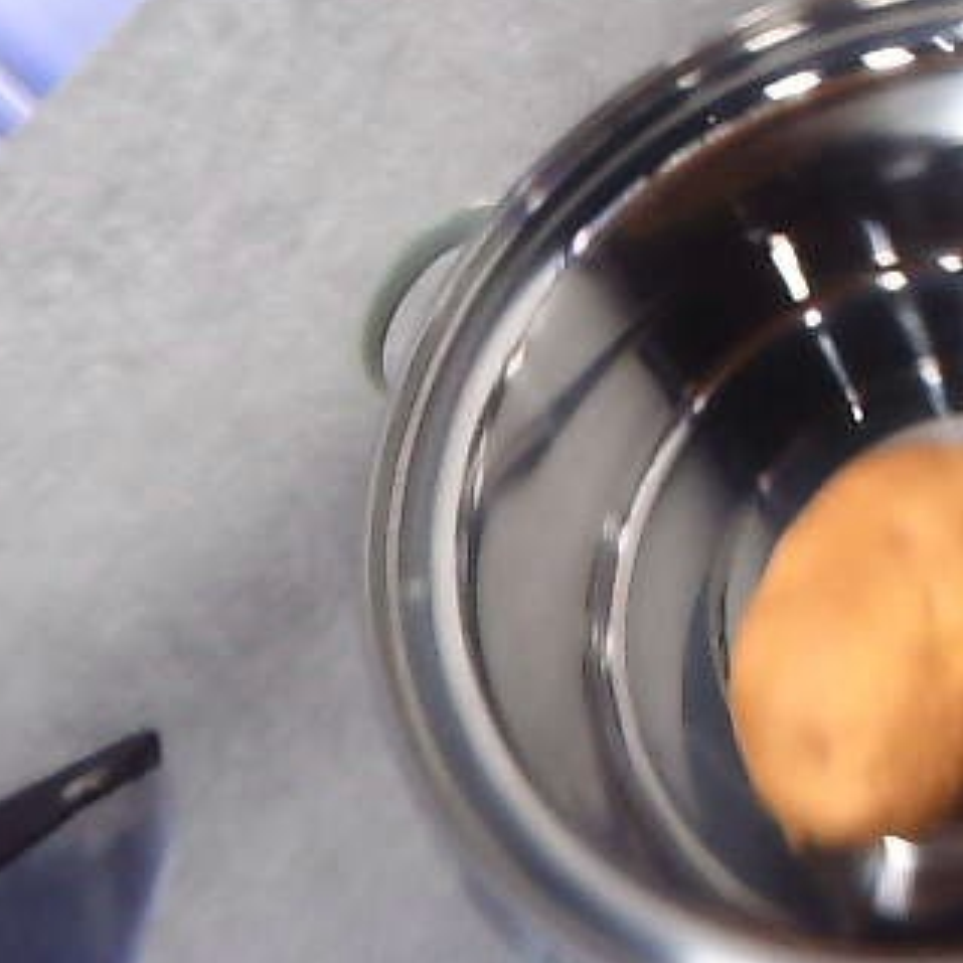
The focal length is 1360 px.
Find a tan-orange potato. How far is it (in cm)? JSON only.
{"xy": [898, 641], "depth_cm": 27.9}
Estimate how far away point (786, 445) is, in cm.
37.2
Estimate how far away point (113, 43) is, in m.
0.672
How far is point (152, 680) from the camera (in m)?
0.488
